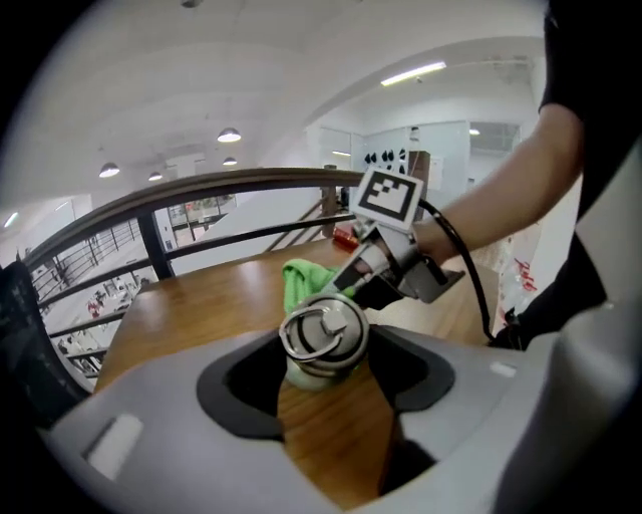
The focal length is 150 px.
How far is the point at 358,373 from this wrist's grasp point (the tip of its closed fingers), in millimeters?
114

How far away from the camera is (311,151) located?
8.971 feet

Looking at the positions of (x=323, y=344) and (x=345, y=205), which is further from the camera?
(x=345, y=205)

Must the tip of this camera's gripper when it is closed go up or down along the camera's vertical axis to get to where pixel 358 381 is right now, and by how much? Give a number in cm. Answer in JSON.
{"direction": "down", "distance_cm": 10.2}

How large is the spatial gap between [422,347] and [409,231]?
102 millimetres

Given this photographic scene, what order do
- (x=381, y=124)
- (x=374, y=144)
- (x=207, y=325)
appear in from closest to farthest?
(x=207, y=325) < (x=381, y=124) < (x=374, y=144)

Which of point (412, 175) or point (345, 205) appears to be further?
point (345, 205)

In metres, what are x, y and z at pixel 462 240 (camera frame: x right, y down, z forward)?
(0.154, -0.016, 0.132)

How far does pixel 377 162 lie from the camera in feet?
10.185

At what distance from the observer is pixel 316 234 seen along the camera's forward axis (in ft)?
7.933

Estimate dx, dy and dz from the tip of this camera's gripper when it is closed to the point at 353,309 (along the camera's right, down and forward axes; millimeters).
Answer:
(14, -12, -2)

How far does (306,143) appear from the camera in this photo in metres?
2.595

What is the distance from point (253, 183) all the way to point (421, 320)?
59.8cm

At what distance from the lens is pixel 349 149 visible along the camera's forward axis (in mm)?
3234

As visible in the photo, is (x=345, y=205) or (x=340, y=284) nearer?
(x=340, y=284)

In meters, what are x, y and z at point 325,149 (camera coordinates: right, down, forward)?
(0.029, -2.388, 2.974)

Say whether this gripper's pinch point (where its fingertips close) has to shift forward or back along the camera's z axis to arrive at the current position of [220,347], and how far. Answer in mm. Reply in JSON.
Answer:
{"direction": "back", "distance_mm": 45}

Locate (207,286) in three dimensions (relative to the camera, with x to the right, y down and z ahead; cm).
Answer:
(-29.4, 7.9, 31.8)

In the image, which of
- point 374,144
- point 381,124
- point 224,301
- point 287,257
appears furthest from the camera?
point 374,144

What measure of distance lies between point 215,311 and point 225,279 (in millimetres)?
119

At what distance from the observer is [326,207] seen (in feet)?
7.739

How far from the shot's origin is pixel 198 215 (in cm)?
445.2

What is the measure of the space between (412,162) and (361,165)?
9.856 feet

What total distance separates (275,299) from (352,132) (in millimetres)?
4142

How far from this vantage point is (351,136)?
3.034 meters

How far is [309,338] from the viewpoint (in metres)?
0.096

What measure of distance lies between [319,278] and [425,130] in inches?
139.60
